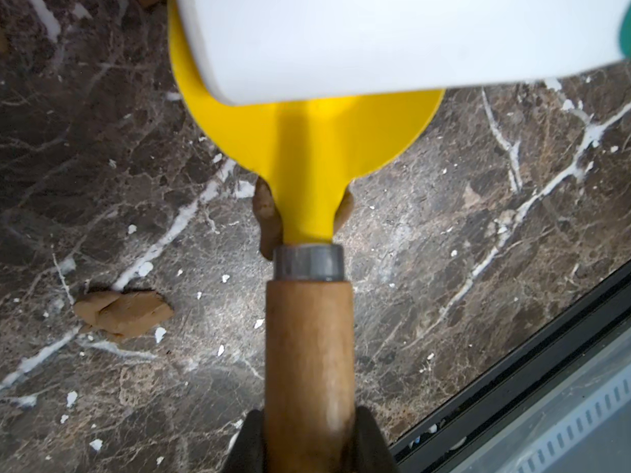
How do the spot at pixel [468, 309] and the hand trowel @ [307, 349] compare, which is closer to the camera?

The hand trowel @ [307, 349].

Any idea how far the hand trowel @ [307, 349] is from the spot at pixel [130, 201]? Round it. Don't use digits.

Five inches.

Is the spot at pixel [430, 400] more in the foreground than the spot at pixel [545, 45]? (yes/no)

No.

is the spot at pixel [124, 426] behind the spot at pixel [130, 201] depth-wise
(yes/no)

Yes.

